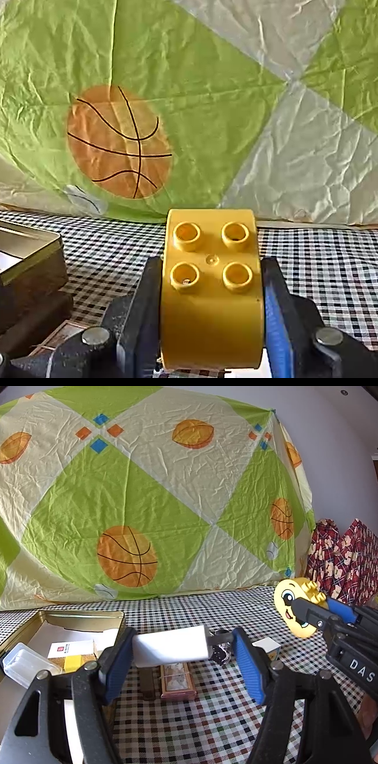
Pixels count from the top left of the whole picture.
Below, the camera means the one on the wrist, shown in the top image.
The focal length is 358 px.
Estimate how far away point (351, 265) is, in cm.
38.6
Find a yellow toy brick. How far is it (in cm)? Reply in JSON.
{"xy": [211, 287], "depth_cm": 10.3}
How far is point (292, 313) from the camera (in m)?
0.088
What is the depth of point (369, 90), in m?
0.445
